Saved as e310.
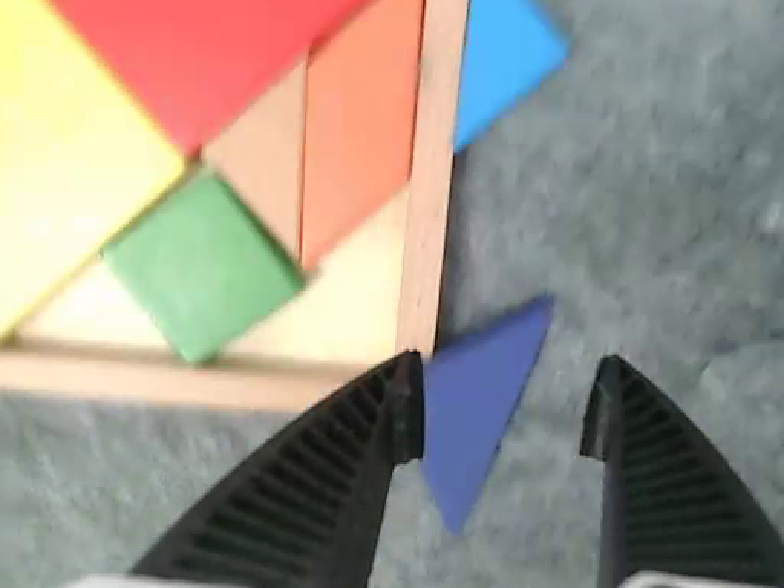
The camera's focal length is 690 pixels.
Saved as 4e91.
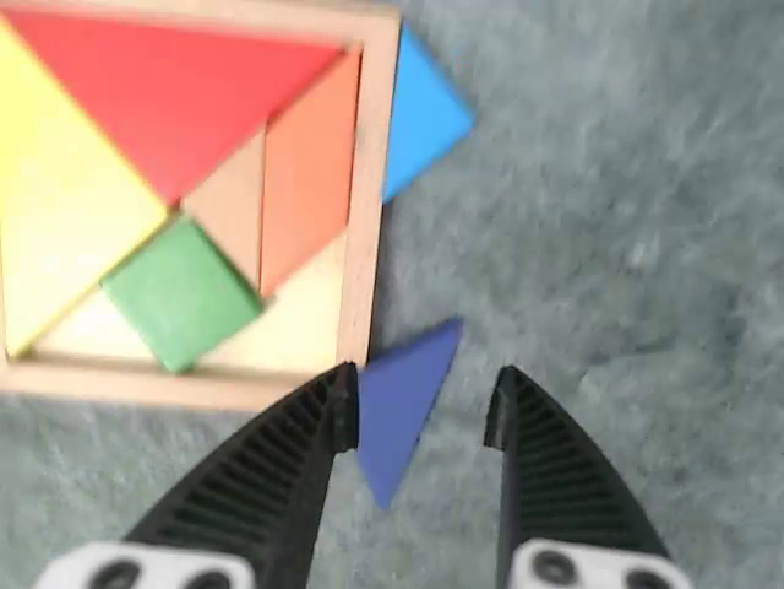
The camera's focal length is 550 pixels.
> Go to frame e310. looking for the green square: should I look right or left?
Left.
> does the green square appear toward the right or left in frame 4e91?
Left.
